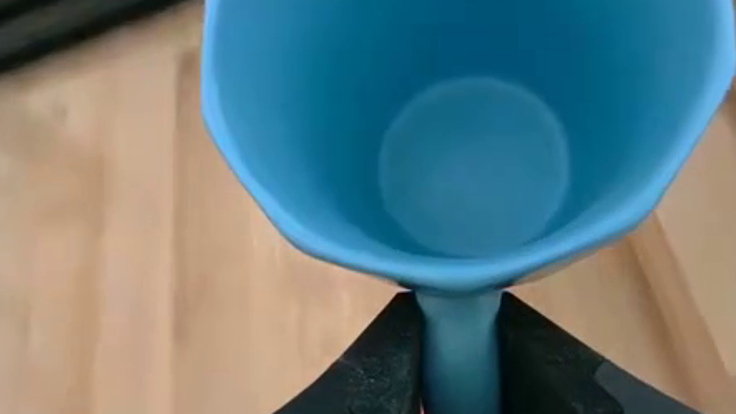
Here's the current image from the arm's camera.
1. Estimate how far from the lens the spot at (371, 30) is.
0.122 metres
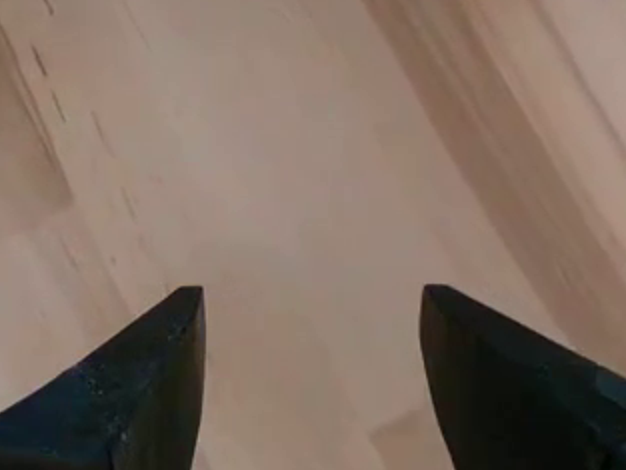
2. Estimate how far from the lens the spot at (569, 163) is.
0.215 metres
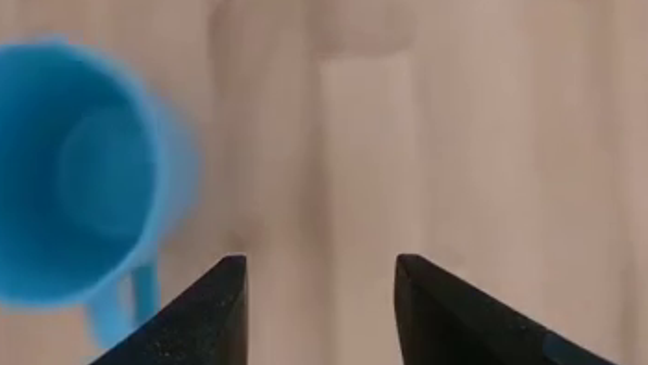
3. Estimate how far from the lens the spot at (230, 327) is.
0.080 metres
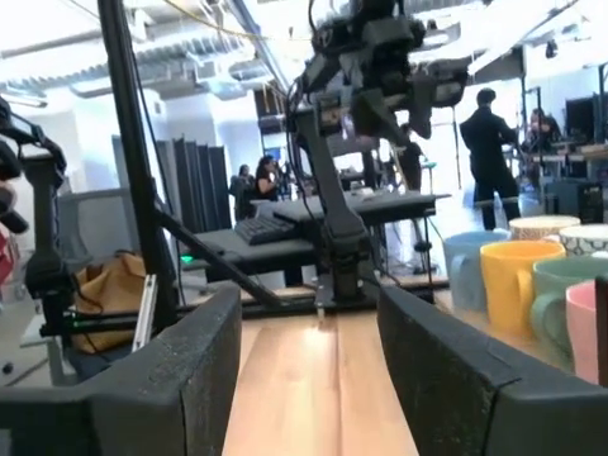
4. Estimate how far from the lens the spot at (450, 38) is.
4.728 metres
